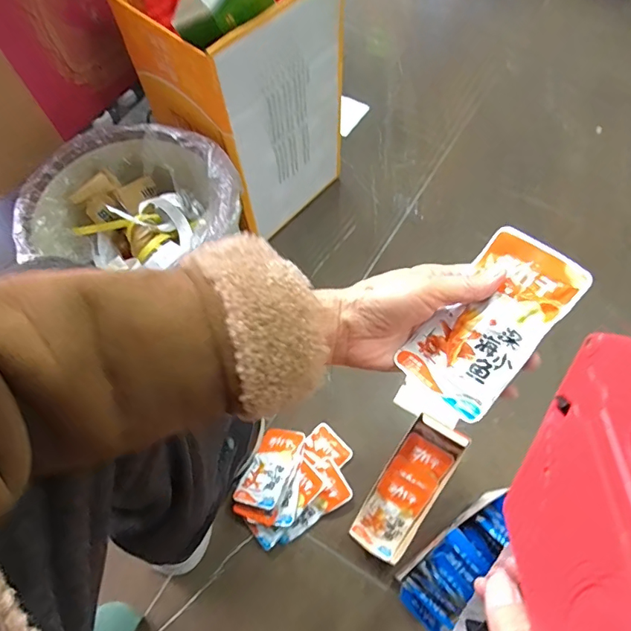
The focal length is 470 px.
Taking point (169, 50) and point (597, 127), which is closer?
point (169, 50)

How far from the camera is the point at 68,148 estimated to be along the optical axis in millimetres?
642

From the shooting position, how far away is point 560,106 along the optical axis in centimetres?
98.4

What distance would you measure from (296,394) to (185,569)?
50.1 cm

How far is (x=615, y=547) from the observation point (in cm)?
17.8

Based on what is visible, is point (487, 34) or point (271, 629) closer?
point (271, 629)

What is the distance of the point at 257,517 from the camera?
66.4 cm

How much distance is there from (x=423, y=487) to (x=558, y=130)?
78.2 cm

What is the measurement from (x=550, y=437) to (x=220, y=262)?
8.16 inches

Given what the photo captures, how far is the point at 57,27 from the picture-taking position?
2.064 feet

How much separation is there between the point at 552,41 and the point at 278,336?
1129mm

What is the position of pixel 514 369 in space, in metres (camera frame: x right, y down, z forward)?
(0.127, 0.034, 0.301)

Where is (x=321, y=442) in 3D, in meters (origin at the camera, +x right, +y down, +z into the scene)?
(0.009, 0.195, 0.725)

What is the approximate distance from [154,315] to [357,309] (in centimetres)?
12.6

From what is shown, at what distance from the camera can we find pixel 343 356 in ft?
1.056

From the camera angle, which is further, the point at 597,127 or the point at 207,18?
the point at 597,127

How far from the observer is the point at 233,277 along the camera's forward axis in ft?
0.923

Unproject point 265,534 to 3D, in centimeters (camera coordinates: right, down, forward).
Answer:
(-7.2, 31.3, 67.4)

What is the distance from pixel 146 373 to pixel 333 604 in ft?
1.767

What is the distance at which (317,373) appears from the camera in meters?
0.300

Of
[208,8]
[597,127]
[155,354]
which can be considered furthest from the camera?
[597,127]

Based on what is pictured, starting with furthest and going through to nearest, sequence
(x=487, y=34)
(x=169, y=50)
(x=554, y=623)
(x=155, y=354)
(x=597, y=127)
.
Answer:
(x=487, y=34) > (x=597, y=127) > (x=169, y=50) > (x=155, y=354) > (x=554, y=623)

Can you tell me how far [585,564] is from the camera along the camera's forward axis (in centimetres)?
19.2
